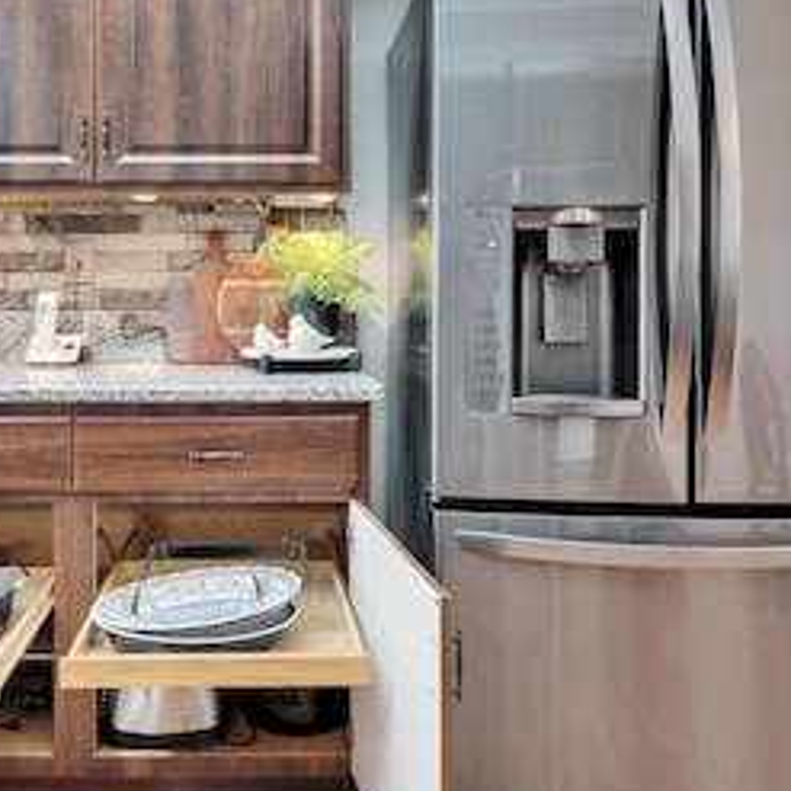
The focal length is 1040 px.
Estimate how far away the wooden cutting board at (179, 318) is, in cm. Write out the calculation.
Endpoints: (179, 274), (179, 365)
Real size: about 23.8 cm
Apparent size = 365 - 274 = 91 px
Depth = focal length * real size / apparent size = 1040 * 23.8 / 91 = 272.0 cm
